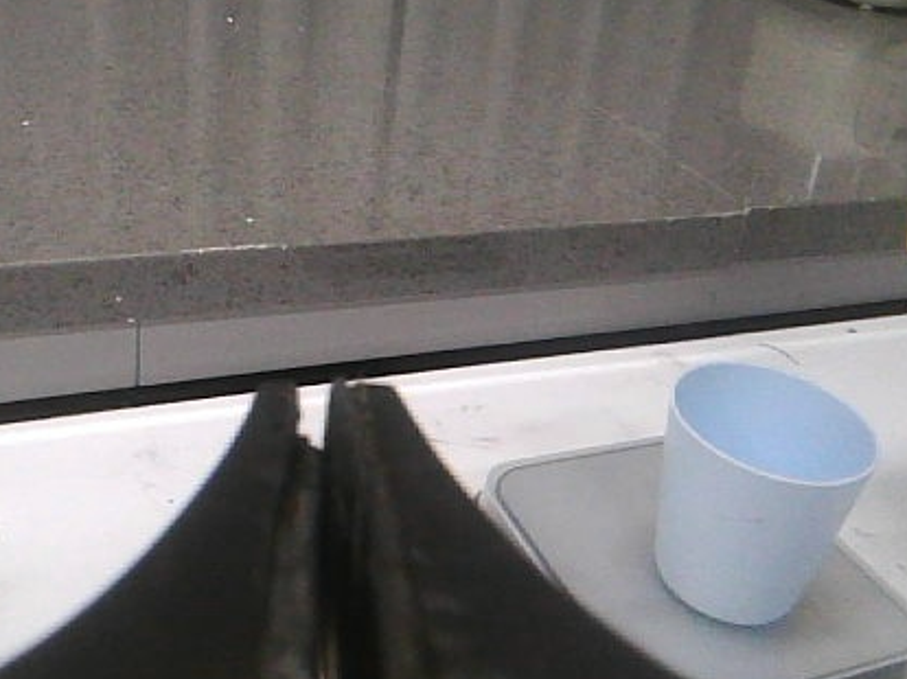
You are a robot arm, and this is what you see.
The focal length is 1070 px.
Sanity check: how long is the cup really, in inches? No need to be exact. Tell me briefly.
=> The longest side of the cup is approximately 4 in.
